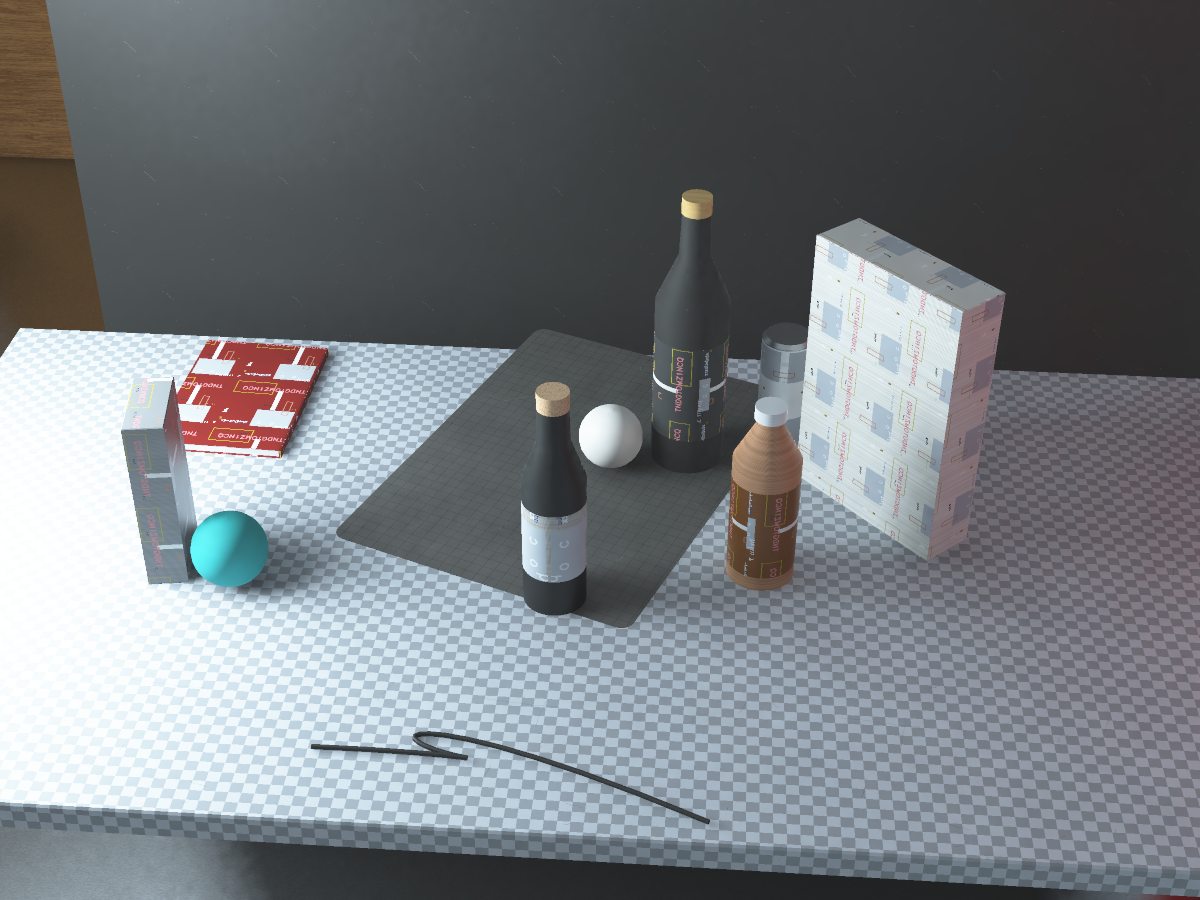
### Depth of the bottle at 554,510 from the viewer? Reply in plain English.
The bottle at 554,510 sits 1.57 m from the camera.

### Depth of the book at 247,396 from the viewer? Reply in plain English.
The book at 247,396 sits 1.92 m from the camera.

### Depth of point 151,478 from the viewer? Reply in plain English.
Point 151,478 sits 1.60 m from the camera.

### Depth of point 763,452 from the viewer? Reply in plain English.
Point 763,452 sits 1.59 m from the camera.

### Depth of point 635,424 from the viewer? Reply in plain English.
Point 635,424 sits 1.81 m from the camera.

### Depth of the ball at 610,436 from the viewer? Reply in plain English.
The ball at 610,436 sits 1.79 m from the camera.

### How much farther off is point 875,91 than point 211,560? Reply in plain English.
The depth gap between point 211,560 and the farther point 875,91 is 0.48 m.

### Which sits further from the lens, point 1176,326 or point 552,429? Reply in plain English.
Ranking point 552,429 and point 1176,326 by depth, the farther comes out as point 1176,326.

